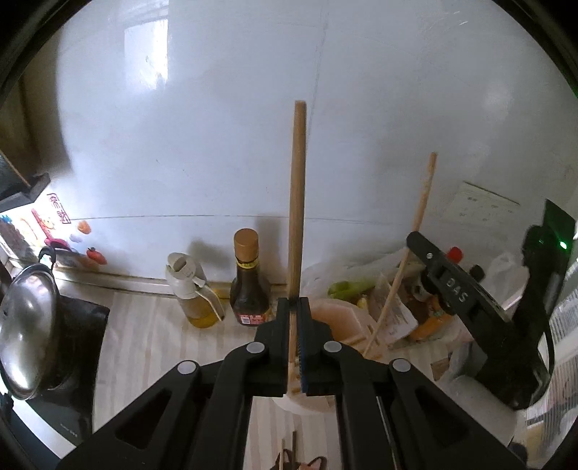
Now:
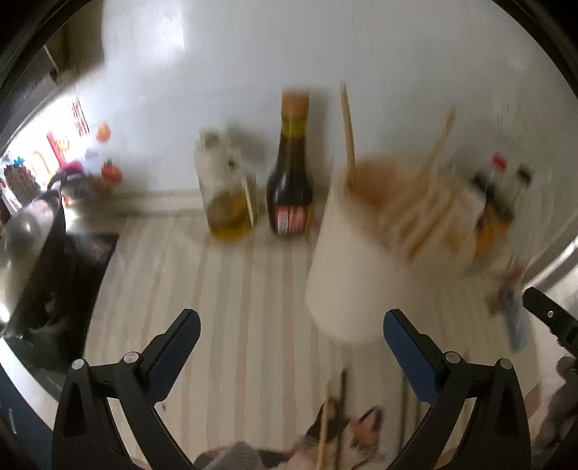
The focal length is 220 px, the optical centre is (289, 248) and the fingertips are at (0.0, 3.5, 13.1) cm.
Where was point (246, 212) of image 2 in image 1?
[213, 314]
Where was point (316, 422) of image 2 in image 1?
[275, 465]
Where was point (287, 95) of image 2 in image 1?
[238, 245]
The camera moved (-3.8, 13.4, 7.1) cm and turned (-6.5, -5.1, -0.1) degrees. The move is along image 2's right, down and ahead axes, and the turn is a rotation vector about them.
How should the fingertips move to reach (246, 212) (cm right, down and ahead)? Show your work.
In image 1: (213, 314)
Lens distortion: too large to triangulate
Depth by eye: about 35.5 cm
Right of the camera: about -7.2 cm
Down from the camera: about -5.9 cm
Offset = (right, down, depth) - fingertips = (-7.2, -5.9, 35.5) - (0.0, 3.5, 13.1) = (-7.2, -9.4, 22.4) cm
Is that point where the fingertips would close? no
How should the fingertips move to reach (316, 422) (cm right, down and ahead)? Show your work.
In image 1: (275, 465)
Lens distortion: too large to triangulate
Depth by eye: about 22.9 cm
Right of the camera: about 3.6 cm
Down from the camera: about 23.7 cm
Offset = (right, down, depth) - fingertips = (3.6, 23.7, 22.9) - (0.0, 3.5, 13.1) = (3.6, 20.2, 9.8) cm
Is that point where the fingertips would close? no
